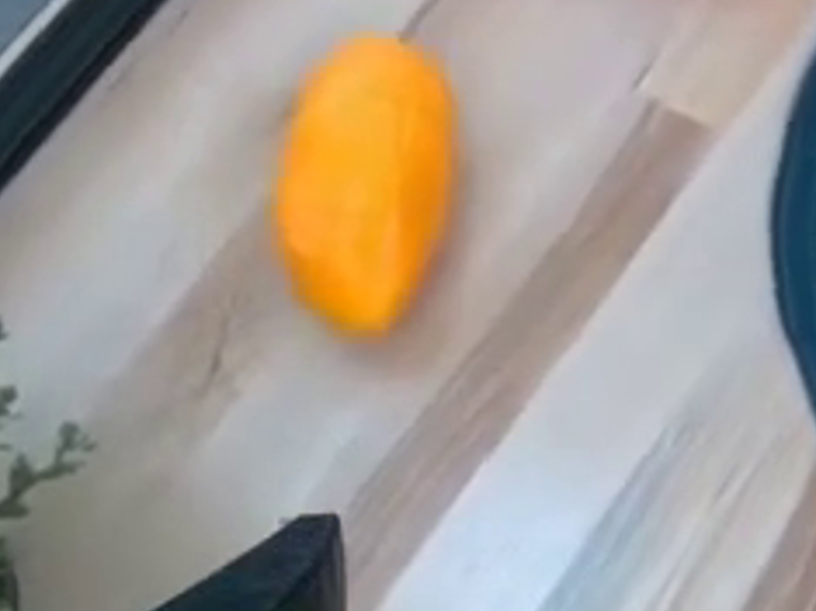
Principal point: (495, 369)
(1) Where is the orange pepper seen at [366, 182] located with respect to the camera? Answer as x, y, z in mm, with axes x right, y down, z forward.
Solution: (-43, -62, 372)
